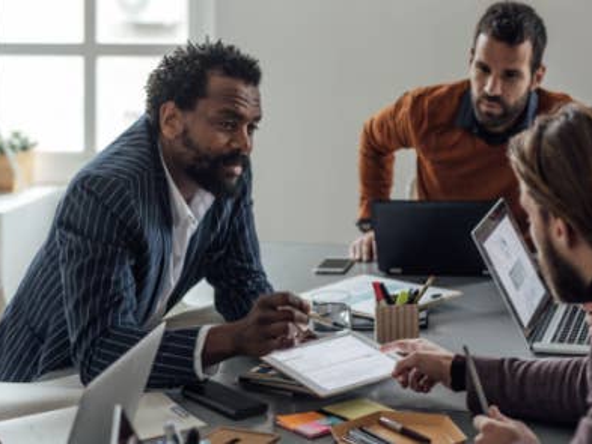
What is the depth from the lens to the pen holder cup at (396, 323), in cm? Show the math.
Edge pixels: (374, 323), (419, 323)
Physical span across the line of sight ≈ 8.9 cm
Span in the image = 419 - 374 = 45 px
Focal length ≈ 1210 px
Distance from the camera = focal length * physical span / span in the image = 1210 * 8.9 / 45 = 239.3 cm
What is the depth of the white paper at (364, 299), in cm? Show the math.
Edge pixels: (300, 295), (461, 293)
Physical span across the line of sight ≈ 36.6 cm
Span in the image = sqrt((461 - 300)^2 + (295 - 293)^2) = 161 px
Distance from the camera = focal length * physical span / span in the image = 1210 * 36.6 / 161 = 275.1 cm
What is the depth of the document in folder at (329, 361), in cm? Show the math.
Edge pixels: (261, 358), (397, 361)
Physical span across the line of sight ≈ 23.9 cm
Span in the image = sqrt((397 - 261)^2 + (361 - 358)^2) = 136 px
Distance from the camera = focal length * physical span / span in the image = 1210 * 23.9 / 136 = 212.6 cm
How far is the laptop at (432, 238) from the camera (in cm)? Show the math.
Edge pixels: (371, 208), (490, 209)
Physical span across the line of sight ≈ 29.7 cm
Span in the image = sqrt((490 - 371)^2 + (209 - 208)^2) = 119 px
Distance from the camera = focal length * physical span / span in the image = 1210 * 29.7 / 119 = 302.0 cm
